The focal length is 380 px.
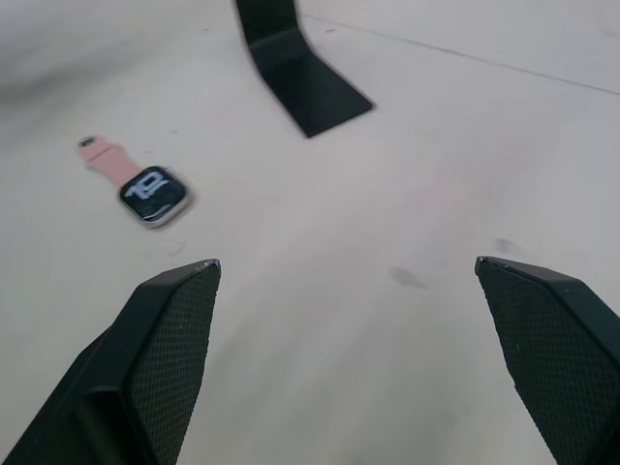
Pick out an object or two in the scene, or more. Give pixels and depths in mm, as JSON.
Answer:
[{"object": "watch", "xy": [153, 192], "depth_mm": 228}]

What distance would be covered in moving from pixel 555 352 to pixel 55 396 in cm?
8.6

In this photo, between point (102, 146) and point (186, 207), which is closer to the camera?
point (186, 207)

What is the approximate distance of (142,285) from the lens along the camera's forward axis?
0.075m

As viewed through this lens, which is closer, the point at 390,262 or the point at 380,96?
the point at 390,262

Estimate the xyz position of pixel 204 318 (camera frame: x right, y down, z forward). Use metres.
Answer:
(-0.025, 0.022, 0.092)

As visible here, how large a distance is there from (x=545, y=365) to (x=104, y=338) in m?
0.082

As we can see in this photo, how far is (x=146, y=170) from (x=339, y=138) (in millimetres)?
125

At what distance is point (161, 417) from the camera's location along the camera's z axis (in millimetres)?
65

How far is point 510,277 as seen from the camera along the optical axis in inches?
3.44

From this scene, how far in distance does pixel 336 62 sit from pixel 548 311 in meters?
0.275

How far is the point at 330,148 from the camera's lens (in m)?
0.244

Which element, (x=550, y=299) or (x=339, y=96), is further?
(x=339, y=96)

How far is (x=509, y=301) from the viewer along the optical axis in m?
0.088

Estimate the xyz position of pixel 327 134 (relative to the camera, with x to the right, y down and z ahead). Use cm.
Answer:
(1.2, -6.4, 25.2)

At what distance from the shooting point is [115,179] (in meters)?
0.256

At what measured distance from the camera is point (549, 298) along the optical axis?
0.072m

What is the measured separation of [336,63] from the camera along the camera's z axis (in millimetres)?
301
